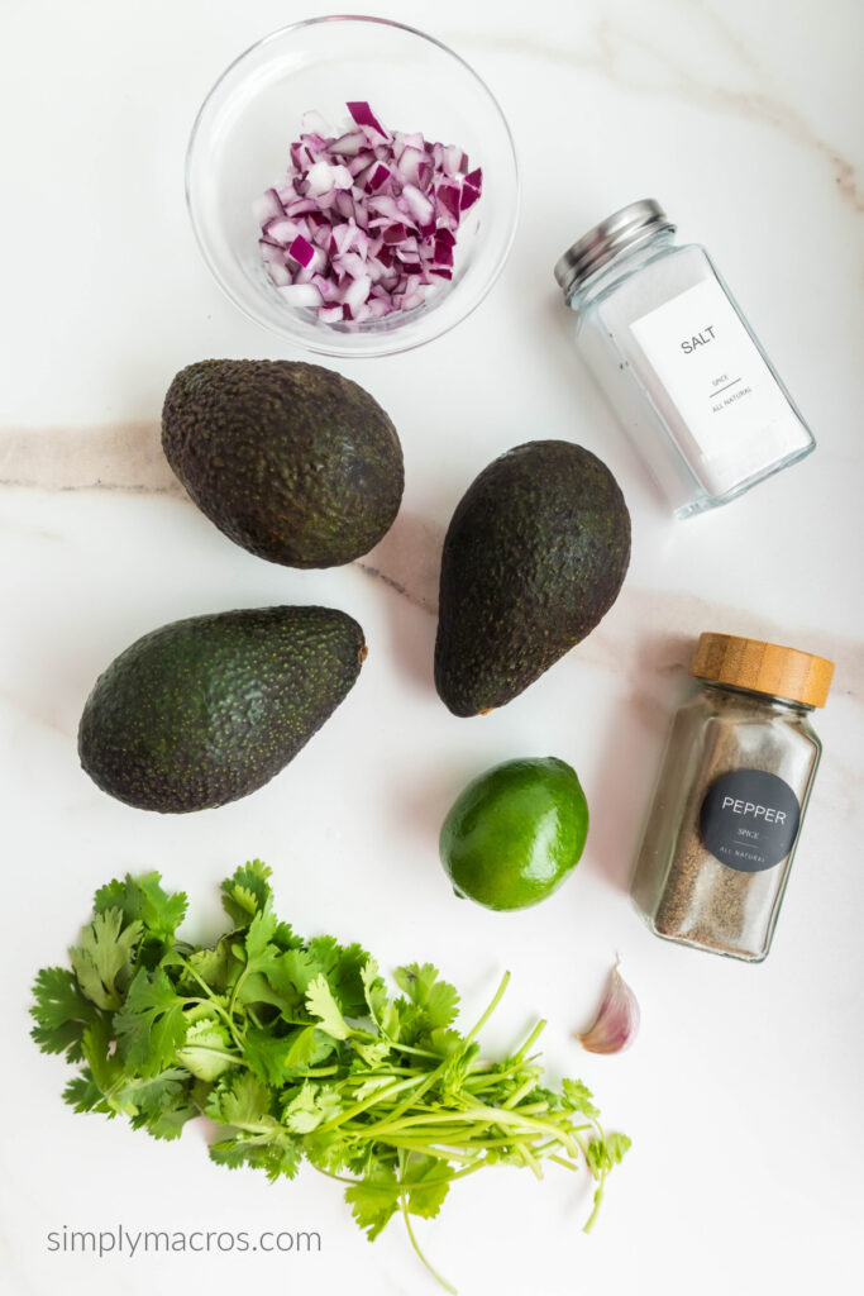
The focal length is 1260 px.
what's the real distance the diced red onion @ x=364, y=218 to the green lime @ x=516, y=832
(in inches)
8 inches
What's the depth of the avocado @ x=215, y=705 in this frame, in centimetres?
40 centimetres
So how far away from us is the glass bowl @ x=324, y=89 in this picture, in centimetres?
45 centimetres
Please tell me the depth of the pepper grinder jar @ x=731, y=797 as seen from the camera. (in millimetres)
435 millimetres
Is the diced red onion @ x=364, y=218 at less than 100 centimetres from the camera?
yes
